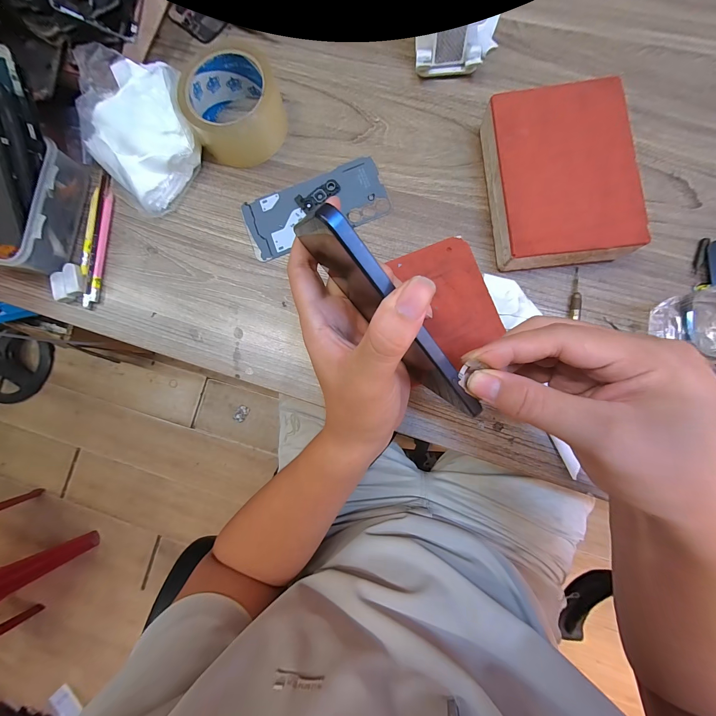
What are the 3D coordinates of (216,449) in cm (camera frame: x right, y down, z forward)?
(-49.4, 31.8, 105.2)

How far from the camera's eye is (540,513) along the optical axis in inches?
16.52

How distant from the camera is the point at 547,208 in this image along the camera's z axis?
0.268 m

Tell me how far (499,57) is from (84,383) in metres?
1.445

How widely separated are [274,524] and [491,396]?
0.228 m

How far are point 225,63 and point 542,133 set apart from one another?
32.2cm

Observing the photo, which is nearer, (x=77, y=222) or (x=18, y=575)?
(x=77, y=222)

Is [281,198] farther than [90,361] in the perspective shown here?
No

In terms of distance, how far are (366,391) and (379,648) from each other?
22.6cm

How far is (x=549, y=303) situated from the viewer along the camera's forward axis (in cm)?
29.7

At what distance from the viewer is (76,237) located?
34.2 centimetres

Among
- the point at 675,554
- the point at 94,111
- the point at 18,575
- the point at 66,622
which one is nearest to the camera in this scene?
the point at 675,554

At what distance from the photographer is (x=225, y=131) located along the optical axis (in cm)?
30.3

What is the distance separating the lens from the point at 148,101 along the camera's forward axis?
1.024ft

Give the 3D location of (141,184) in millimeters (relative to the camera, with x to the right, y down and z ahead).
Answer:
(-228, -183, 319)

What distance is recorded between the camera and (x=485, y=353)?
0.176 meters

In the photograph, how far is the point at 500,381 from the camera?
0.175m

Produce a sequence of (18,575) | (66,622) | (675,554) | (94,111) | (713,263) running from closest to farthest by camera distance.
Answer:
(675,554), (713,263), (94,111), (18,575), (66,622)

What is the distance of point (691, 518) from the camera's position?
0.143m

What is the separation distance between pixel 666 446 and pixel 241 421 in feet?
3.574

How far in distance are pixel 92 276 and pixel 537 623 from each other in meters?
0.596

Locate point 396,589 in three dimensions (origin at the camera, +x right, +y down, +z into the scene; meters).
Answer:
(0.038, 0.231, 0.301)

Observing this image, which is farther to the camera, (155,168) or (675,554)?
(155,168)
